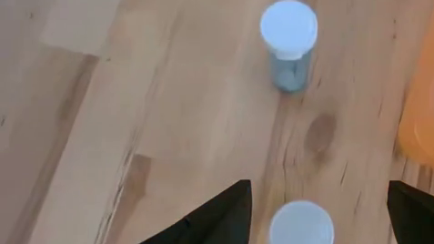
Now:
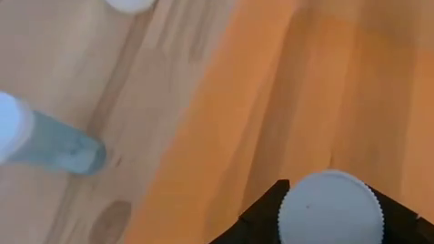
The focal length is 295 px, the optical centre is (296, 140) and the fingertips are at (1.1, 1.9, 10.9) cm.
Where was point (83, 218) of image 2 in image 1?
[296, 127]
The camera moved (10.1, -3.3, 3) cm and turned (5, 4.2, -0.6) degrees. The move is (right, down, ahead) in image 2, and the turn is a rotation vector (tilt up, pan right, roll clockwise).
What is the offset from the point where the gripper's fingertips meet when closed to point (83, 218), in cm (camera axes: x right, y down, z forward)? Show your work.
Same point in image 1: (296, 127)
Lens distortion: small
Without the rotation = (296, 127) rotated by (-5, -4.2, 0.6) degrees = (274, 153)
Disparity in x = 274 - 83 = 191 px
Pixels from centre = 274 - 296 = -22 px
Depth = (focal length * move right - pixels from centre * move ahead) / disparity = (295 * 10.1 - (-22) * 3) / 191 = (2979.5 - (-66)) / 191 = 3045.5 / 191 = 15.9 cm
Right of the camera = (x - centre x) * depth / focal length = (83 - 296) * 15.9 / 295 = -11.5 cm
Down from the camera = (y - centre y) * depth / focal length = (218 - 140) * 15.9 / 295 = 4.2 cm
From the fingertips = (right, down, depth) - fingertips = (-11.5, 4.2, 15.9) - (1.1, 1.9, 10.9) = (-12.6, 2.3, 5.0) cm
Would closing now pinch that exact spot? no
